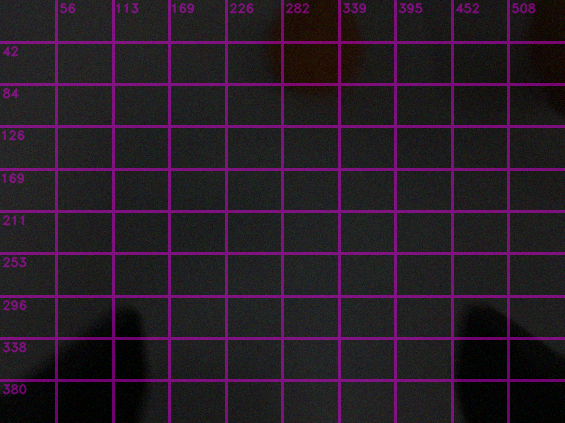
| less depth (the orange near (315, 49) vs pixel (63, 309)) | Pixel (63, 309). |
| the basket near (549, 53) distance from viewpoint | 17.3 inches. |
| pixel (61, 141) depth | 17.6 inches. |
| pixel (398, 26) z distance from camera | 20.1 inches. |
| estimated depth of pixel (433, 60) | 19.1 inches. |
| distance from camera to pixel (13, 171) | 17.0 inches. |
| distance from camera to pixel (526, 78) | 18.5 inches. |
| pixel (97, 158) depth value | 17.2 inches. |
